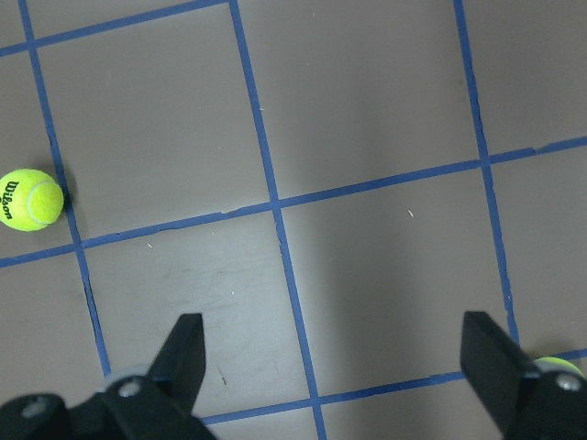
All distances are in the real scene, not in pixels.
Operator: So how far is the spot at (x=544, y=317) from the spot at (x=44, y=273)? Reply in plain English.
Robot: The Euclidean distance from the spot at (x=544, y=317) to the spot at (x=44, y=273) measures 57.6 centimetres.
Operator: Determine the distance from the spot at (x=481, y=44) to the spot at (x=20, y=273). Reply in plain English.
Robot: The real-world distance between the spot at (x=481, y=44) and the spot at (x=20, y=273) is approximately 58.2 centimetres.
Operator: Please tell me the depth of the spot at (x=481, y=44) as seen from the camera. Reply in plain English.
Robot: The spot at (x=481, y=44) is at a depth of 46.2 centimetres.
